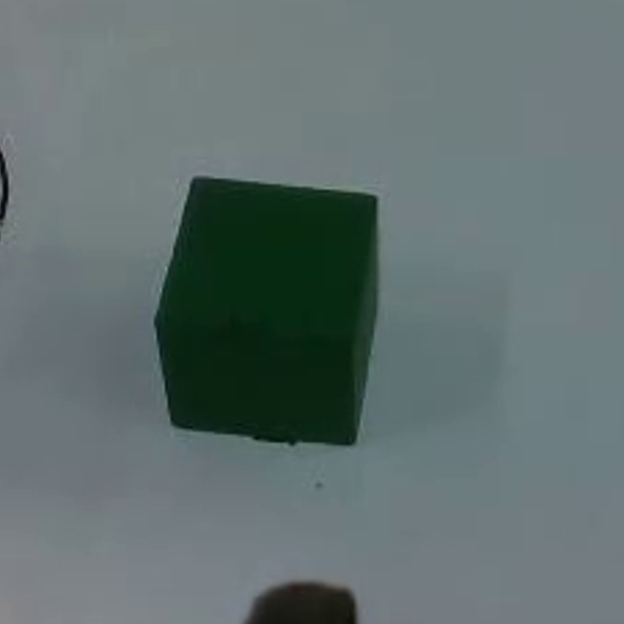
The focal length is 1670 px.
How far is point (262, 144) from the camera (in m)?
0.516
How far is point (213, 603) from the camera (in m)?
0.413
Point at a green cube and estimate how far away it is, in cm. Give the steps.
Position in the image: (273, 309)
Edges: (253, 437), (278, 186)
Size in the image = sqrt((278 - 253)**2 + (437 - 186)**2) = 252 px
Actual size ~ 6.7 cm
Distance from the camera = focal length * actual size / size in the image = 1670 * 6.7 / 252 = 44.4 cm
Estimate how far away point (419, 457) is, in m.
0.442
